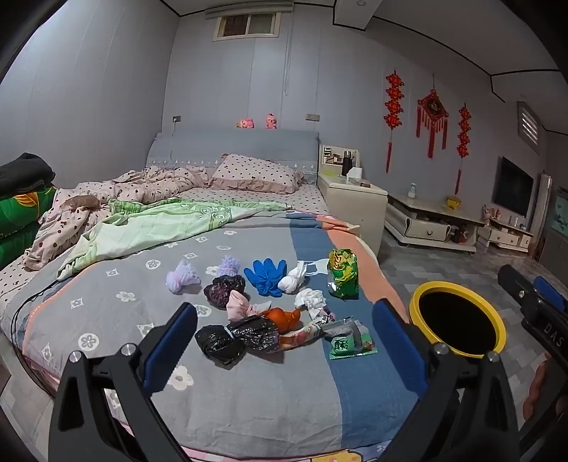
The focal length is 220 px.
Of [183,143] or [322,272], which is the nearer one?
[322,272]

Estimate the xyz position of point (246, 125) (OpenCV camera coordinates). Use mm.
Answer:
(-440, -1348, 2251)

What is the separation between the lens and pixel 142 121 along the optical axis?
183.8cm

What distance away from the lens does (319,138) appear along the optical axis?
2319 millimetres

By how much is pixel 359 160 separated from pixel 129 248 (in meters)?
2.260

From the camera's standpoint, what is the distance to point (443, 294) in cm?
45.1

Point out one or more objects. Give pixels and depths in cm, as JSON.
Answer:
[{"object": "green snack bag", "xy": [343, 274], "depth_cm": 45.0}, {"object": "green sachet", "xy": [350, 347], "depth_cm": 29.7}, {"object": "pillow", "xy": [254, 174], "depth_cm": 181.8}, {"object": "blue glove", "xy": [266, 275], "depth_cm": 49.7}, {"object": "orange wrapper", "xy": [282, 318], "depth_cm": 34.7}]

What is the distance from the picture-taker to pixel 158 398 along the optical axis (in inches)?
7.75

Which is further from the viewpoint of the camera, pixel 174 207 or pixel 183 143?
pixel 183 143

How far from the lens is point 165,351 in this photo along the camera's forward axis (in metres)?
0.073

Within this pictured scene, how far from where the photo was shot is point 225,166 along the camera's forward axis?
1855 millimetres

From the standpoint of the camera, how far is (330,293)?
0.465 m

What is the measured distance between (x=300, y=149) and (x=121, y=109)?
197.0 centimetres

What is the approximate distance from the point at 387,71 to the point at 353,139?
1.115 meters

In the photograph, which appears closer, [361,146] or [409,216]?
[409,216]

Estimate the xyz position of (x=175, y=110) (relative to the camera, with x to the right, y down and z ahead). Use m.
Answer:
(-1.417, -1.718, 2.211)

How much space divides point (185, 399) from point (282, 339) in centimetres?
17.2

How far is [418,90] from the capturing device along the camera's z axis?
6.266 feet
